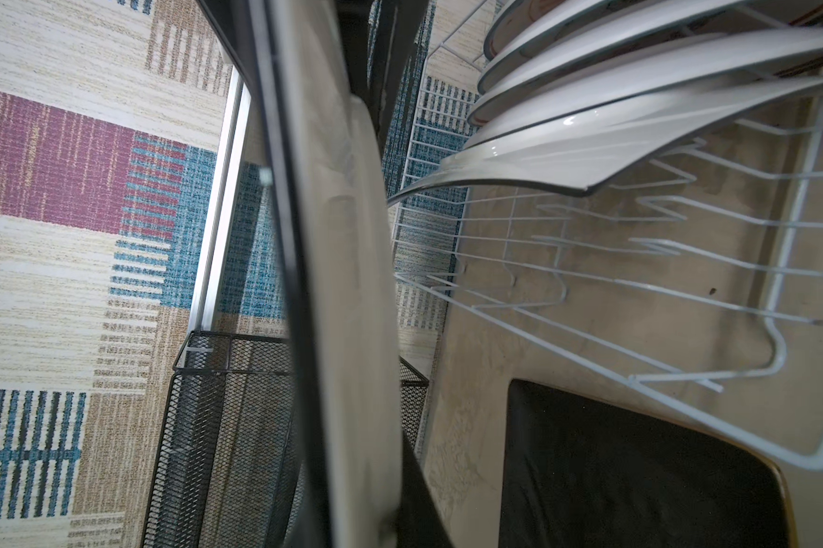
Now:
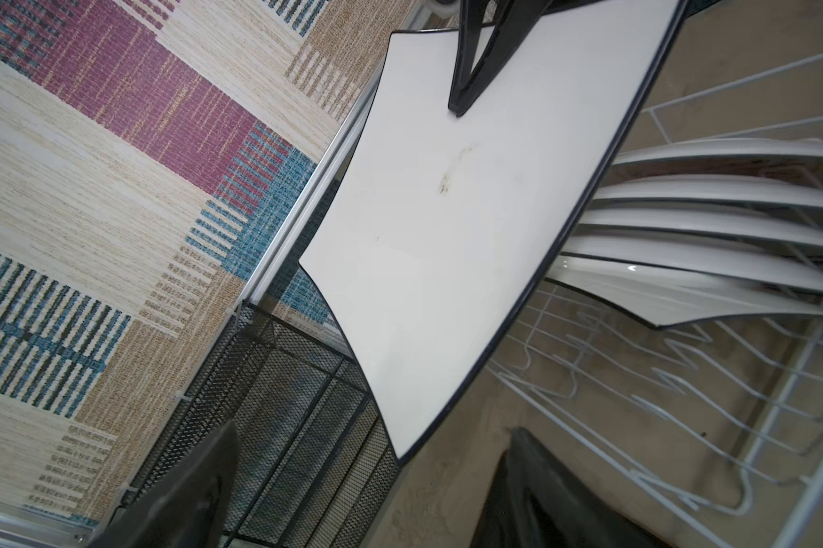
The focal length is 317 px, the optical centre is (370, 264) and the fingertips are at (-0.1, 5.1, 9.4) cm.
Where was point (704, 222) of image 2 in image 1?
[636, 23]
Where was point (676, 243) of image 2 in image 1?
[613, 69]
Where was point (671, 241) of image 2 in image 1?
[604, 70]
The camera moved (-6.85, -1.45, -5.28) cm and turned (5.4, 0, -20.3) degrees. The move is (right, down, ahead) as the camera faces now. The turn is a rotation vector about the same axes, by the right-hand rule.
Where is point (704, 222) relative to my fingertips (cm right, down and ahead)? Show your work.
Same point in image 1: (636, 23)
Lens distortion: small, but non-square pixels can throw off triangulation
Depth ≈ 20.4 cm
Right of the camera ≈ 21.7 cm
Down from the camera ≈ -2.5 cm
Offset = (right, down, depth) - fingertips = (21.7, -2.5, 20.4) - (-0.1, 5.1, 9.4) = (21.8, -7.6, 11.0) cm
If I closed now, would that point be between the fingertips? no
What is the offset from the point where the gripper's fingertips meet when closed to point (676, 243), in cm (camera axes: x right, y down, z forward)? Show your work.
Same point in image 1: (613, 69)
Lens distortion: small, but non-square pixels can throw off triangulation
Depth ≈ 20.8 cm
Right of the camera = (x - centre x) × depth / focal length = (676 - 370) × 20.8 / 317 = 20.1 cm
Down from the camera = (y - centre y) × depth / focal length = (243 - 264) × 20.8 / 317 = -1.4 cm
Offset = (right, down, depth) - fingertips = (20.1, -1.4, 20.8) - (-0.1, 5.1, 9.4) = (20.2, -6.5, 11.4) cm
If I closed now, would that point be between the fingertips? no
